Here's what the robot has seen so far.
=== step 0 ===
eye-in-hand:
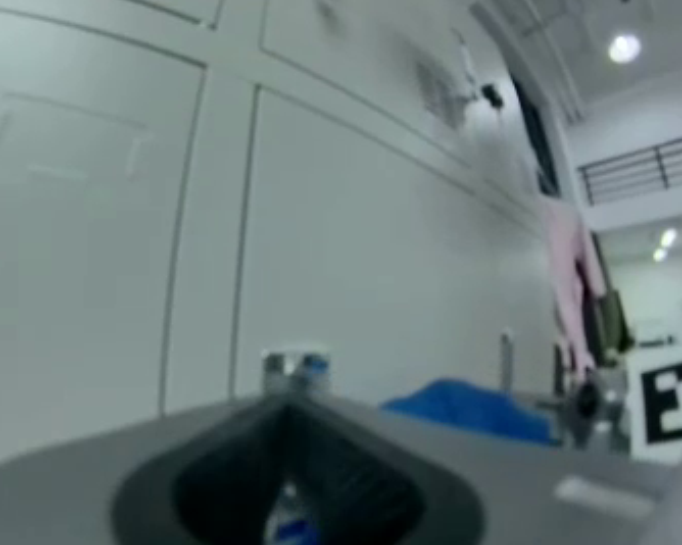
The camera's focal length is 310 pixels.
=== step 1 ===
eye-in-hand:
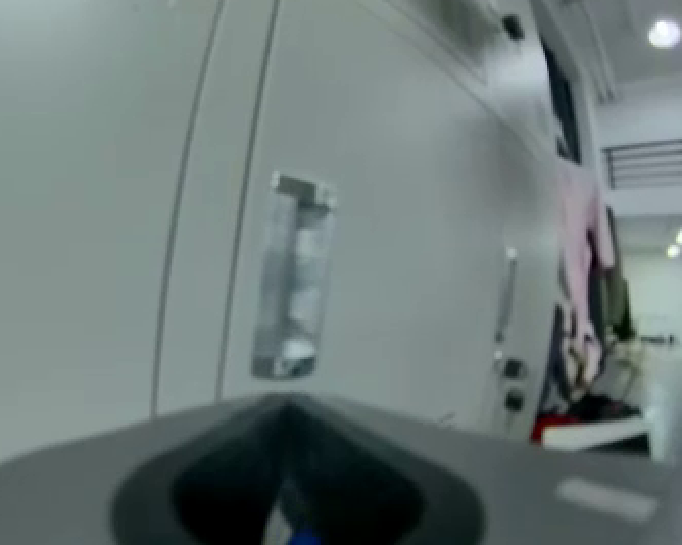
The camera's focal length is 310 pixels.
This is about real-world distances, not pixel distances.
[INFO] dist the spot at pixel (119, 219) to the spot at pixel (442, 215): 22.8cm.
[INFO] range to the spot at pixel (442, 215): 25.0cm.
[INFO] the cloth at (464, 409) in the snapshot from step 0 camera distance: 15.8cm.
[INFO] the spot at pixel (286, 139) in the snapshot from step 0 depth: 16.3cm.
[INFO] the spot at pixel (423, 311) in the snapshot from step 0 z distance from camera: 23.4cm.
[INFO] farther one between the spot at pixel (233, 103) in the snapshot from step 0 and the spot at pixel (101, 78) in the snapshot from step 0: The spot at pixel (233, 103) in the snapshot from step 0.
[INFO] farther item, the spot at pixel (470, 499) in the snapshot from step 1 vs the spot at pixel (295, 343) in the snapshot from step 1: The spot at pixel (295, 343) in the snapshot from step 1.
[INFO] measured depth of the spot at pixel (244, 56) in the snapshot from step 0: 14.8cm.
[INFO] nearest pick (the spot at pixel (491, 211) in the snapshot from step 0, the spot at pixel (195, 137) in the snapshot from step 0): The spot at pixel (195, 137) in the snapshot from step 0.
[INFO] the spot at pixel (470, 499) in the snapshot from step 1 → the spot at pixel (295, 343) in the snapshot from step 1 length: 12.7cm.
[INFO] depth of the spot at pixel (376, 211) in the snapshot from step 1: 19.9cm.
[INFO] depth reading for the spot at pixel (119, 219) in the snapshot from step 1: 10.4cm.
